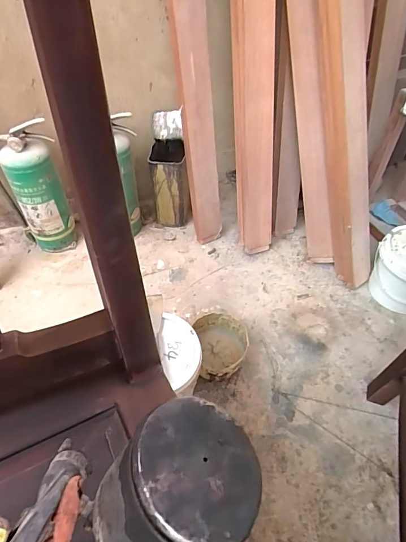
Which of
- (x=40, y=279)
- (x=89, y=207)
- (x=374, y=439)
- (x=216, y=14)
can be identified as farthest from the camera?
(x=40, y=279)

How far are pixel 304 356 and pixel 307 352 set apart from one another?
15 mm

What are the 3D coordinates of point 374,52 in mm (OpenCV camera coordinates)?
(493, -628, 1015)

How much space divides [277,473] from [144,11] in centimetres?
112.0

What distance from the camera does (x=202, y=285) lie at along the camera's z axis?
1062 mm

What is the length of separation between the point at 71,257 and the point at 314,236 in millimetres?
766

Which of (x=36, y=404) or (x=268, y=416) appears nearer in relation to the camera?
(x=36, y=404)

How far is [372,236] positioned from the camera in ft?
3.783

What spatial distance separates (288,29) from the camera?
0.865 meters

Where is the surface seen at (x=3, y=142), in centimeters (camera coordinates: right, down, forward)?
(-51.4, -33.0, 90.8)

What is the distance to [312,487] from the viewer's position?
2.400ft

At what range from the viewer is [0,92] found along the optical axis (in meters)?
0.909

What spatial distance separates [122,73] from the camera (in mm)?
947

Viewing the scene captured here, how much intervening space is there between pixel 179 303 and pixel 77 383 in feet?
2.036

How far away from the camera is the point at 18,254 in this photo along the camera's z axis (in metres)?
1.142

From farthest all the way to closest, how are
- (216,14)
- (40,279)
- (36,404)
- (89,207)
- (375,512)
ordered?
1. (40,279)
2. (216,14)
3. (375,512)
4. (36,404)
5. (89,207)

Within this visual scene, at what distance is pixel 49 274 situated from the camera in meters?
1.081

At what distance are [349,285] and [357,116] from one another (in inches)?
18.63

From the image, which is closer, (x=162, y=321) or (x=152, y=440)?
(x=152, y=440)

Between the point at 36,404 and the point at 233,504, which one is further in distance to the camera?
the point at 36,404

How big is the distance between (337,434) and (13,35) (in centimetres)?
118.6

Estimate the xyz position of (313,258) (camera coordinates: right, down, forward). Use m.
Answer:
(0.346, -0.038, 1.103)

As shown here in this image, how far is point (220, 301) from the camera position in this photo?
102.8 cm
